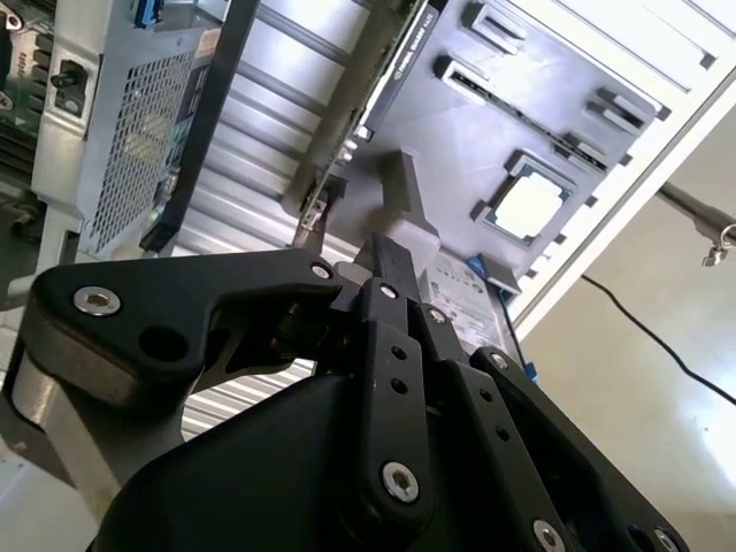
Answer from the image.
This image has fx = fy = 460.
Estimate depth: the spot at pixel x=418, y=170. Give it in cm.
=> 35.5 cm.
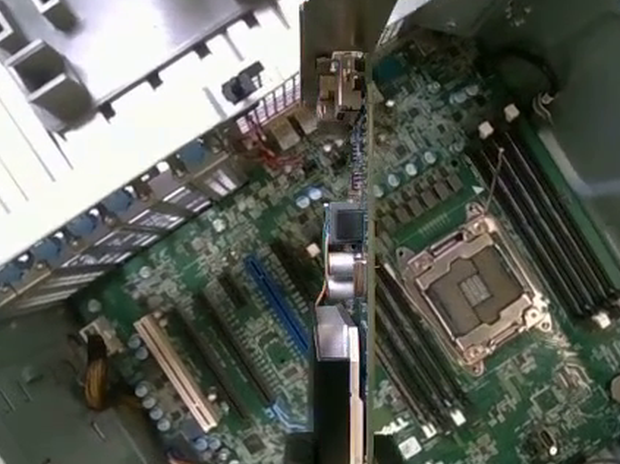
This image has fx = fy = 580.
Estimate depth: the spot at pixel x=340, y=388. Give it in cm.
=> 15.0 cm.
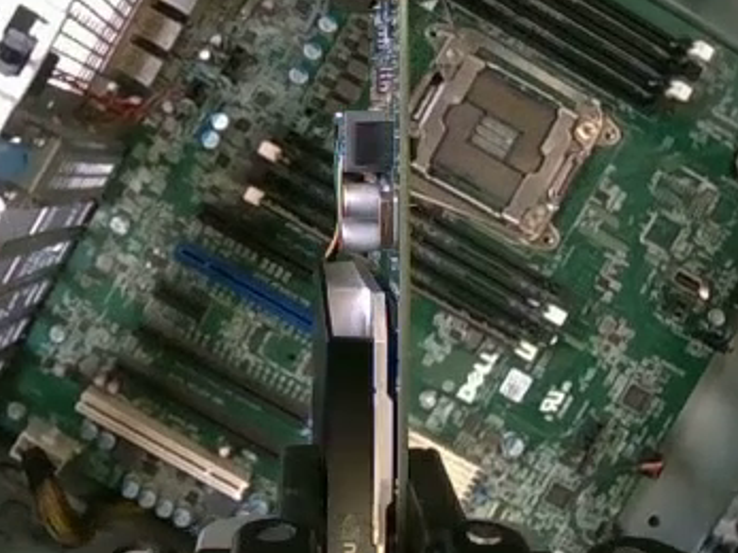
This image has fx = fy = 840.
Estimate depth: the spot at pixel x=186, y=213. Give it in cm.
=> 38.0 cm.
